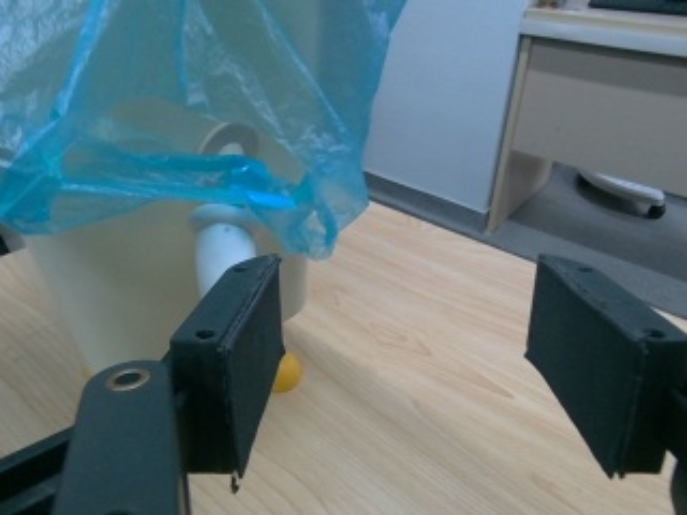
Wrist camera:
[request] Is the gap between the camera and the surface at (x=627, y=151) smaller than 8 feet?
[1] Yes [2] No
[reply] 1
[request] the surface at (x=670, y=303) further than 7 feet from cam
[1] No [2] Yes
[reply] 1
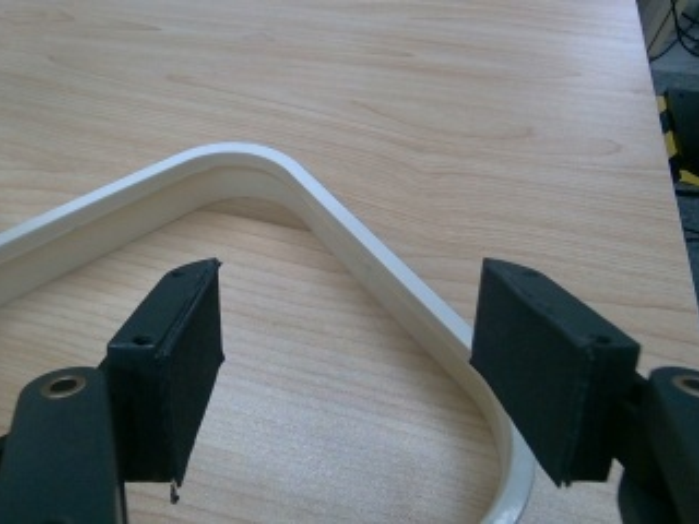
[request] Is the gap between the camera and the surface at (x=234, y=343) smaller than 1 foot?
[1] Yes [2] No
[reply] 1
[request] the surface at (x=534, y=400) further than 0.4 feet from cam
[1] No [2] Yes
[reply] 1
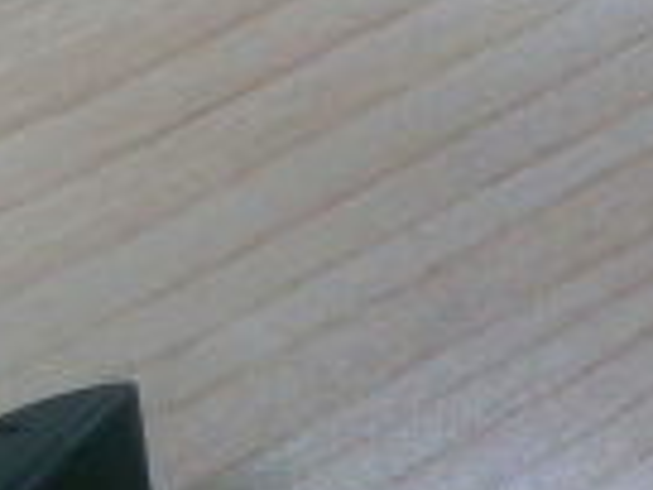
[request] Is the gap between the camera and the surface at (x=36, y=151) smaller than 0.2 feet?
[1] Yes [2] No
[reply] 2
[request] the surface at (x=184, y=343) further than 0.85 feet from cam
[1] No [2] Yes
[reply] 1
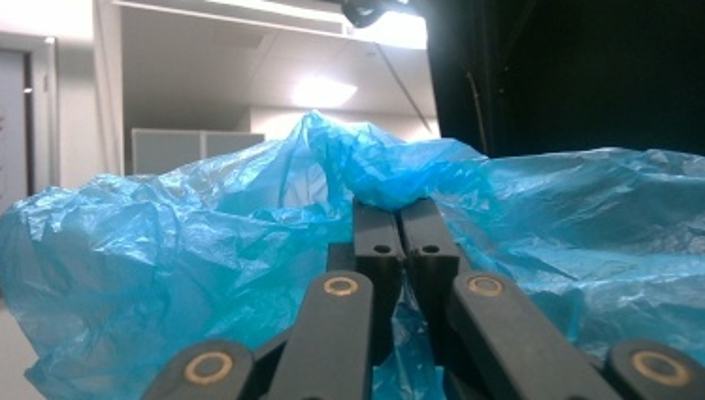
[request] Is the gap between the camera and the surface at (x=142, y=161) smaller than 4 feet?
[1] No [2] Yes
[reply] 1
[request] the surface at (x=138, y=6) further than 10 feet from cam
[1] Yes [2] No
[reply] 2
